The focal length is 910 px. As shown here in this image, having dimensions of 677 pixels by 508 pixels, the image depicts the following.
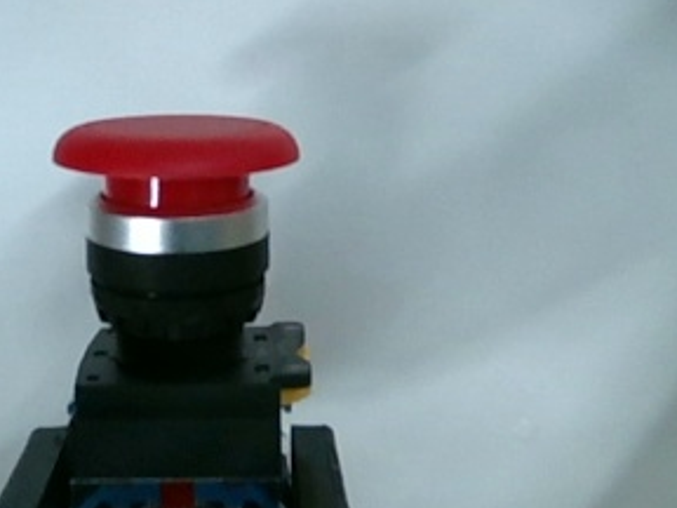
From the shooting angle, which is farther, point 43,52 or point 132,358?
point 43,52

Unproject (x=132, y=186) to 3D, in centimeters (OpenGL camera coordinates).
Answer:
(-3.2, 1.1, -14.0)

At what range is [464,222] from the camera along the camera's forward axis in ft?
0.673

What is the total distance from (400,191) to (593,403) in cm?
6.7

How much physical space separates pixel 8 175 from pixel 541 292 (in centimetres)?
12.1

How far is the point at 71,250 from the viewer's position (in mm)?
202

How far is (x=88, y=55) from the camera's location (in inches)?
7.33

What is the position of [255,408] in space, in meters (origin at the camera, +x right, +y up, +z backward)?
(-0.013, -0.023, -0.141)

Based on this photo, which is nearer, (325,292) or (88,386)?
(88,386)

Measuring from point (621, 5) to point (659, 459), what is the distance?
0.106 m

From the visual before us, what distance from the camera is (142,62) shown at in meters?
0.188

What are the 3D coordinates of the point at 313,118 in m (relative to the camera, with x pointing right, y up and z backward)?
(-0.006, 0.029, -0.195)

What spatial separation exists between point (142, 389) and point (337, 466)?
33 mm

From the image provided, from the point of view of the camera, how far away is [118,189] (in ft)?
0.465

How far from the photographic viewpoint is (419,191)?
20.2 cm

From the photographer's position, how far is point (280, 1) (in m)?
0.186

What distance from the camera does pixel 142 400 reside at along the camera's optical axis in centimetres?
14.0

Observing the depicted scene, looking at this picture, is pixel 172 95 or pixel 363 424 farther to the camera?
pixel 363 424

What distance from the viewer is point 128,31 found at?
185 mm

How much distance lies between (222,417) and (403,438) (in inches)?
3.51

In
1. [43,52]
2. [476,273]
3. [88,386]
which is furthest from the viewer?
[476,273]

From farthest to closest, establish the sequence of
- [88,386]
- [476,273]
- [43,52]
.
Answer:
1. [476,273]
2. [43,52]
3. [88,386]

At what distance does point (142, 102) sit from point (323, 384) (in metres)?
0.078
